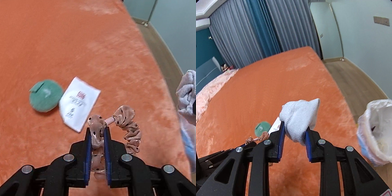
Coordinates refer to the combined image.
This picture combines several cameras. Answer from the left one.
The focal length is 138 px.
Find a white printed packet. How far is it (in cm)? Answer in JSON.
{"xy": [78, 103], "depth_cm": 27.8}
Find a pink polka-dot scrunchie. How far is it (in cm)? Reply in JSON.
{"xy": [127, 127], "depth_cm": 13.5}
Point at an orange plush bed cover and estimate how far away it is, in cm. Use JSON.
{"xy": [19, 51], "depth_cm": 34.8}
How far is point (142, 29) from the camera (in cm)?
173.0
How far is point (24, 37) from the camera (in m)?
0.386
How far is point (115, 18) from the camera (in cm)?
59.7
